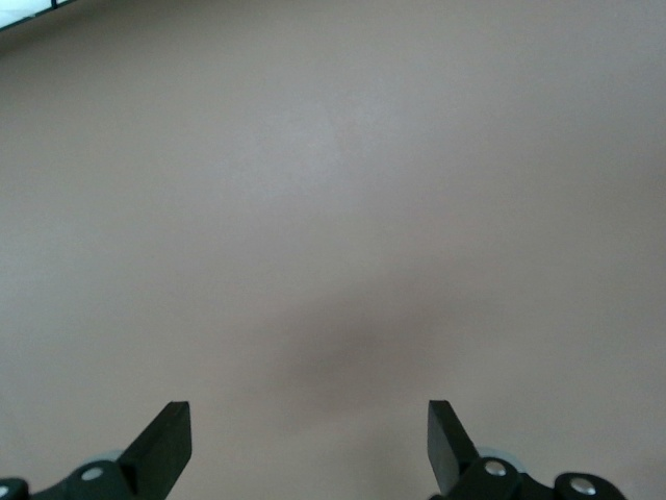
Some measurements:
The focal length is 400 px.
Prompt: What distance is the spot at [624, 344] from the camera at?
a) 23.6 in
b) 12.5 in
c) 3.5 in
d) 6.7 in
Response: a)

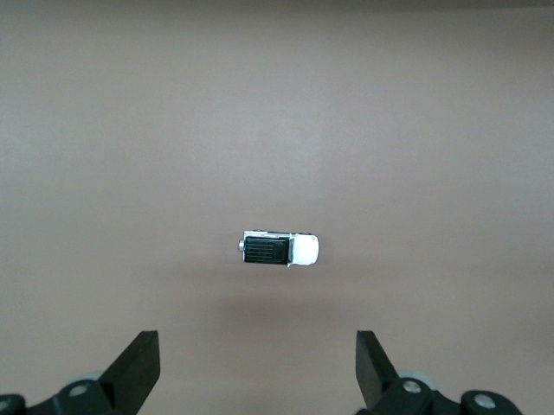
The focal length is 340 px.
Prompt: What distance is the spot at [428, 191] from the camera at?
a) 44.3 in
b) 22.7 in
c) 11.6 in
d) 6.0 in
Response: b)

